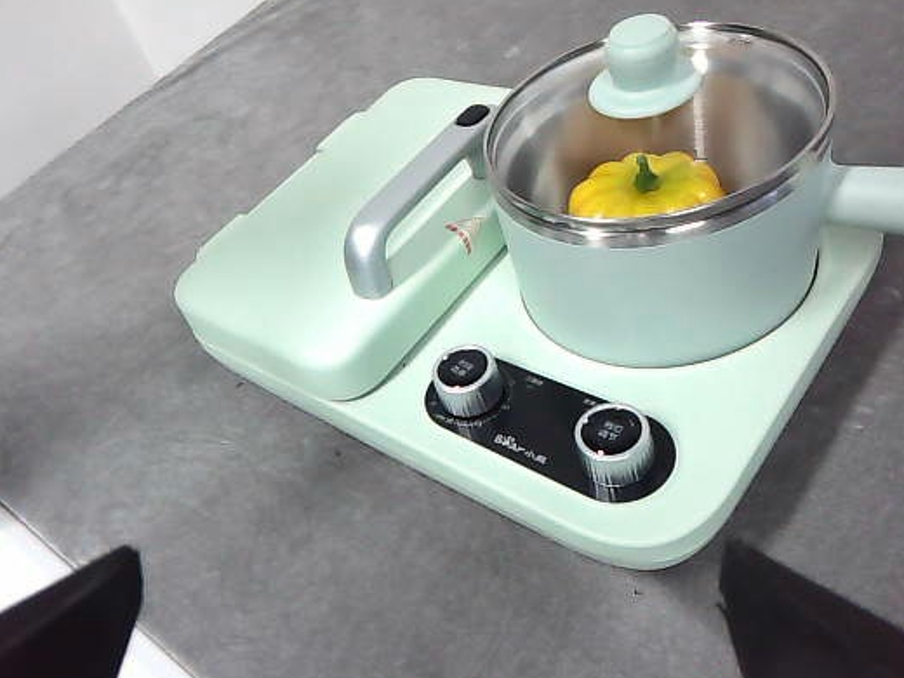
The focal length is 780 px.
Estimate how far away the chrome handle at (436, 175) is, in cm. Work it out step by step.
Actual span ≈ 12.7 cm
Edges: (350, 280), (490, 111)
Apparent span = √((490 − 350)² + (280 − 111)²) = 219 px
Depth = focal length × actual span / apparent span = 780 × 12.7 / 219 = 45.2 cm
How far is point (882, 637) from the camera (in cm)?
9.0
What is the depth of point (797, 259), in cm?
36.1
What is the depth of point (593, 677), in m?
0.353
